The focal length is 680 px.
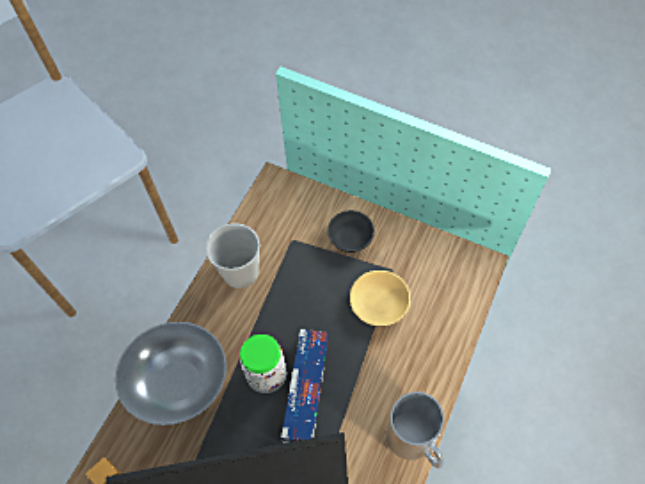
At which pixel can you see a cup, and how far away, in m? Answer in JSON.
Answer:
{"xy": [233, 253], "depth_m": 1.287}

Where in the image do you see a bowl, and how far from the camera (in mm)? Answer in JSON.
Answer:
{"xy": [350, 230], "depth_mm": 1323}

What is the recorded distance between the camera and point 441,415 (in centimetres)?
104.1

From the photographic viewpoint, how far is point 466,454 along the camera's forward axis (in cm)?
199.8

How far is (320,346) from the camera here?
3.855ft

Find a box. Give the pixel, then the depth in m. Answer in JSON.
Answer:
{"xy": [304, 387], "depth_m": 1.142}

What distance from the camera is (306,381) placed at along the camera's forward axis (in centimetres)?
114.6

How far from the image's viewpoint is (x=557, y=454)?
6.509 feet

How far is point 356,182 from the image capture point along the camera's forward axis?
1.498 meters

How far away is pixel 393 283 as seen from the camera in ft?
4.123

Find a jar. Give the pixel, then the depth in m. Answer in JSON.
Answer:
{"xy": [263, 363], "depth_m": 1.083}
